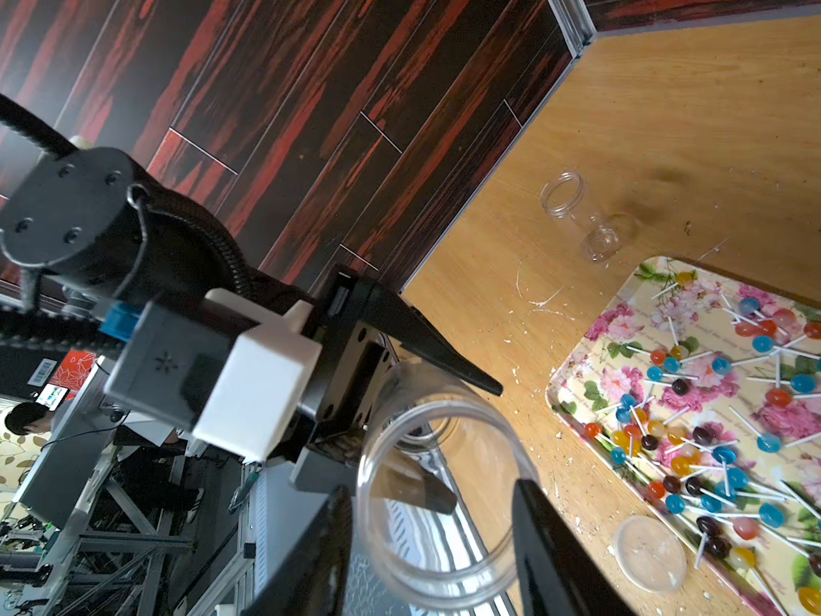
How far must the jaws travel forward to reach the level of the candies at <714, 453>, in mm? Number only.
155
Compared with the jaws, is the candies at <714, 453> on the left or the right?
right
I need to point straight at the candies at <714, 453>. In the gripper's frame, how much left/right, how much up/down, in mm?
252 to the right and 156 down
